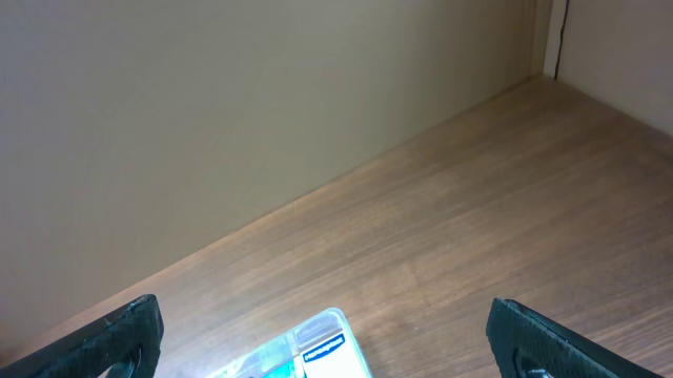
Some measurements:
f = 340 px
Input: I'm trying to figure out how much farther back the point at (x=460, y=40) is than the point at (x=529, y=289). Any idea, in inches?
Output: about 6.8 in
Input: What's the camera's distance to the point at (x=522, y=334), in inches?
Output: about 3.1 in
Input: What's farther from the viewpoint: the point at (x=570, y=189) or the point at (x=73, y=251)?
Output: the point at (x=73, y=251)
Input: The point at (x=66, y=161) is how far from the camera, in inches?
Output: about 23.5 in
